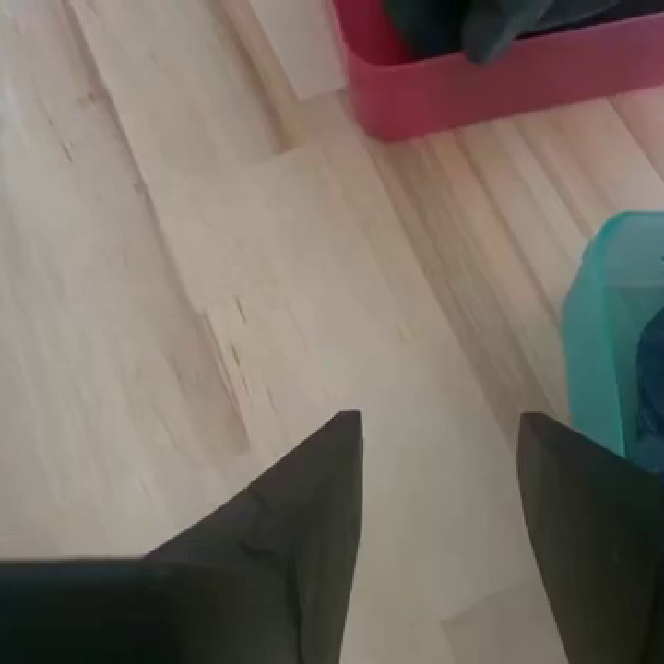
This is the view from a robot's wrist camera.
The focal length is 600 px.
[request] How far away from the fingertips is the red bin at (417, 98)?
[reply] About 22 cm straight-line.
